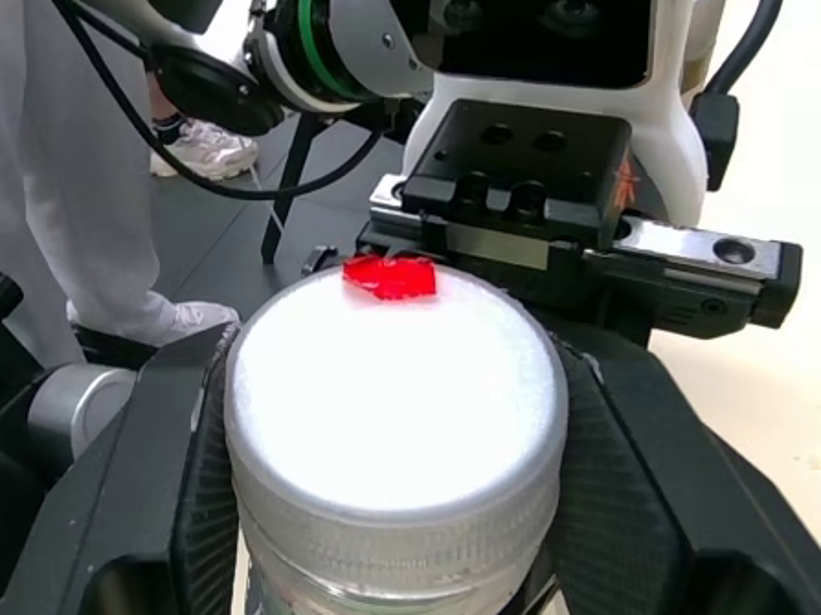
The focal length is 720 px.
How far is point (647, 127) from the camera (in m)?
0.139
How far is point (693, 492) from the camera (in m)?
0.062
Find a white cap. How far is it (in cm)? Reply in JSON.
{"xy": [393, 386], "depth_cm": 7.8}
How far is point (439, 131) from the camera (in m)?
0.141
